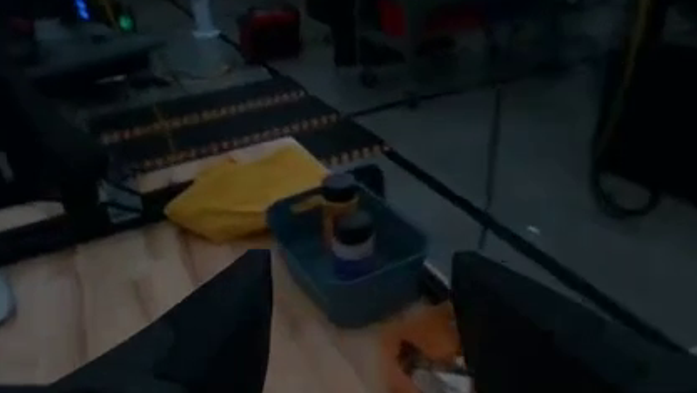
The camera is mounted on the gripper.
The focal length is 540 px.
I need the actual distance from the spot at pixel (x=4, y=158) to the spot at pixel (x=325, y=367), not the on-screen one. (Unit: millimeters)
Just about 895 millimeters.

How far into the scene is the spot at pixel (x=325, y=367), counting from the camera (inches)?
That's 23.0 inches.

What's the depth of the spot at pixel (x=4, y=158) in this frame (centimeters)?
108.9 centimeters.

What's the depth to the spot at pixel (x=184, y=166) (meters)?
Roughly 1.001 meters from the viewpoint.

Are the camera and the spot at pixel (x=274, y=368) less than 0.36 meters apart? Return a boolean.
False

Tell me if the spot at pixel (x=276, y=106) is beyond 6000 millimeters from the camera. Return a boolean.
False

